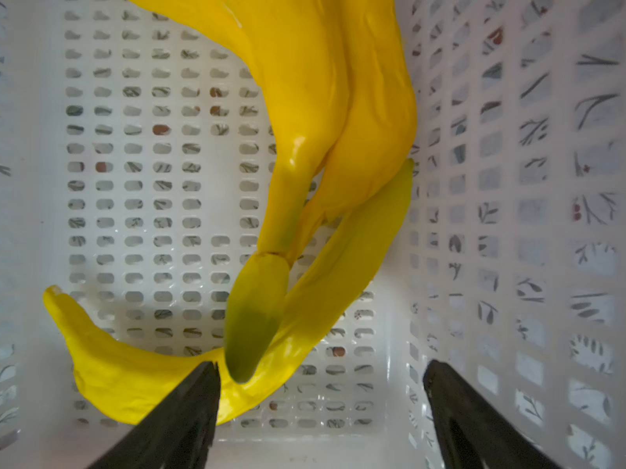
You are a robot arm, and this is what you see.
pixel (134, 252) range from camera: 152 mm
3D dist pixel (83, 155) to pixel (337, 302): 160 mm
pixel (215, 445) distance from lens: 159 mm
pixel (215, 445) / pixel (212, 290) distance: 87 mm
